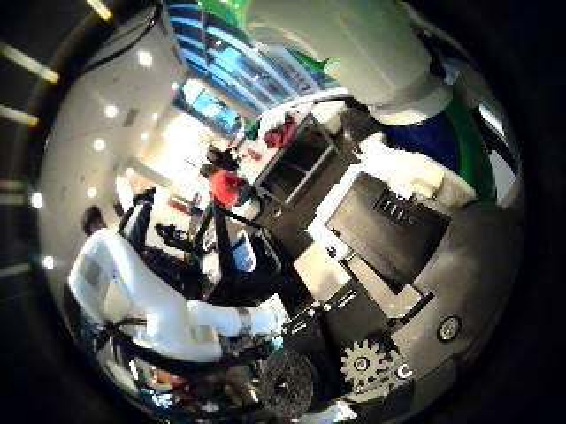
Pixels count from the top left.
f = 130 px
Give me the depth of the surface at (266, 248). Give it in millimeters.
Around 981 mm
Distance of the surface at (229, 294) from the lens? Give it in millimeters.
Around 603 mm
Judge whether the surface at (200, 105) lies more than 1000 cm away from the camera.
No
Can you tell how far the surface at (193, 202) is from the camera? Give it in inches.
Around 207.5 in
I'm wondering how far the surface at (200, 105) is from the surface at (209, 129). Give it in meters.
Around 1.154 m
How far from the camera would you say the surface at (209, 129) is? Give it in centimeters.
Around 465.2 cm
